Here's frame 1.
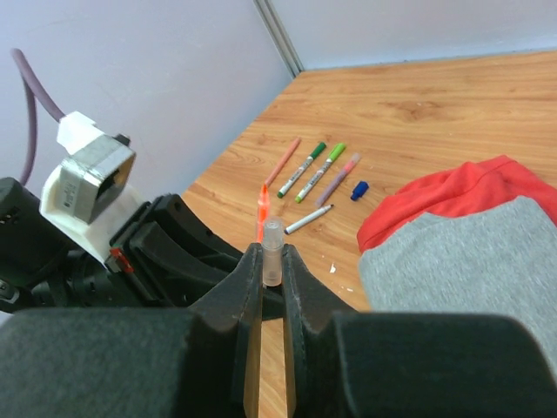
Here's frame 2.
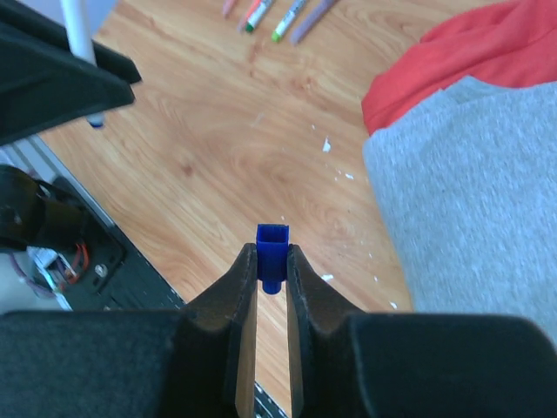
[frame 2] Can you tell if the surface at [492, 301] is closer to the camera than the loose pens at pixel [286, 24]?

yes

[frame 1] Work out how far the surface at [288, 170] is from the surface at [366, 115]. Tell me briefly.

It comes to 0.182 m.

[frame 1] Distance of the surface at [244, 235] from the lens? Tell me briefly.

Maybe 0.586 m.

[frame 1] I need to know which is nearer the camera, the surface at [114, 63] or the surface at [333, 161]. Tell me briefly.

The surface at [333, 161], it seems.

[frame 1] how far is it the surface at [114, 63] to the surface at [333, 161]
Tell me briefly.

Roughly 0.501 m in a straight line.

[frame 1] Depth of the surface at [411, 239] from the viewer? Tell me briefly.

It's about 0.376 m away.

